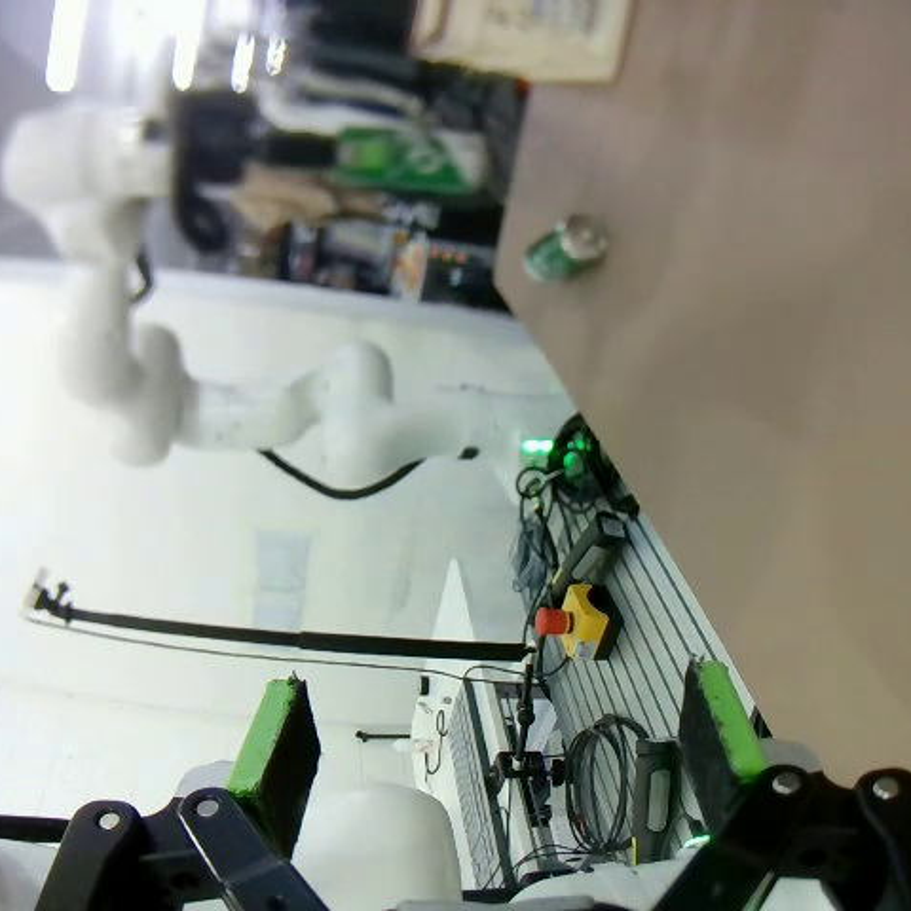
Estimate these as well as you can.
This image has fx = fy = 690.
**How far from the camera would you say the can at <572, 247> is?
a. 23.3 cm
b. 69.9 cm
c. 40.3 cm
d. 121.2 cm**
b.

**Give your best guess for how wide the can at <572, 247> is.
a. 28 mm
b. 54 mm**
b.

